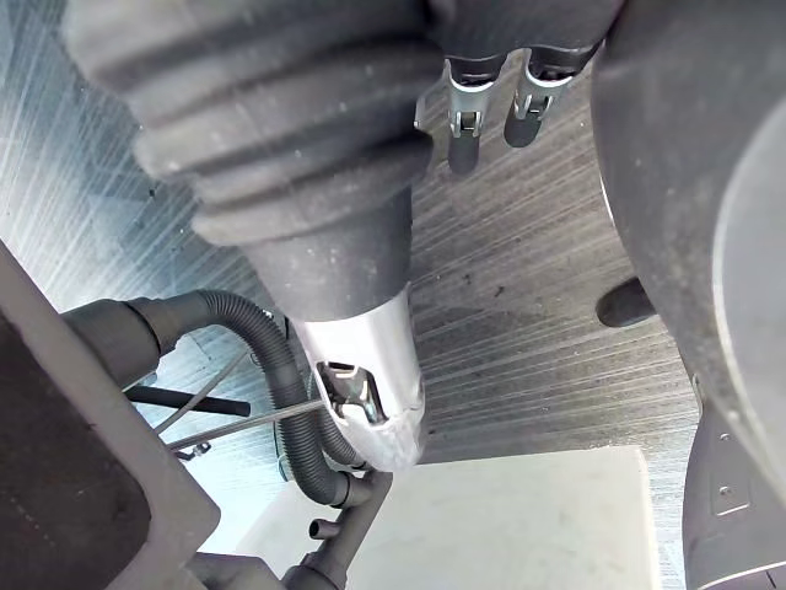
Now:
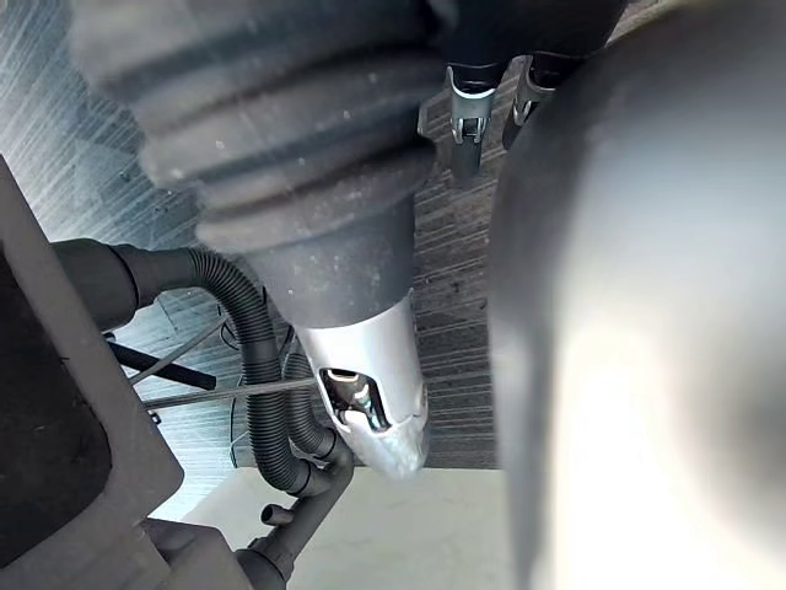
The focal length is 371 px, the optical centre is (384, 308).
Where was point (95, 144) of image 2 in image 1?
[106, 197]
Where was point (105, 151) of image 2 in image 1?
[116, 202]
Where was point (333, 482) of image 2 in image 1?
[374, 489]
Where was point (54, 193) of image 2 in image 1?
[78, 249]
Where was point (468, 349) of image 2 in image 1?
[489, 338]
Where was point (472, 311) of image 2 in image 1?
[487, 300]
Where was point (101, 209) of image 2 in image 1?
[123, 257]
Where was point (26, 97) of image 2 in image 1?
[37, 163]
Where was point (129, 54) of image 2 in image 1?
on the gripper
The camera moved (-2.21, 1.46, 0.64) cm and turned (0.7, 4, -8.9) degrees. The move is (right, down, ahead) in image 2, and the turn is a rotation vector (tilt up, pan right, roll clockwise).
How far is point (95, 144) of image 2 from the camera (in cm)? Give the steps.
In image 1: (106, 197)
Lens distortion: small
Corrected for the turn = (106, 197) rotated by (-0.7, -4, 8.9) degrees = (87, 150)
Parallax in x = 87 − 95 = -8 px, too small to triangulate
Depth ≈ 97.5 cm
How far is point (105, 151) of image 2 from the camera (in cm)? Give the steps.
In image 1: (116, 202)
Lens distortion: small
Corrected for the turn = (116, 202) rotated by (-0.7, -4, 8.9) degrees = (97, 157)
Parallax in x = 97 − 105 = -8 px, too small to triangulate
Depth ≈ 96.9 cm
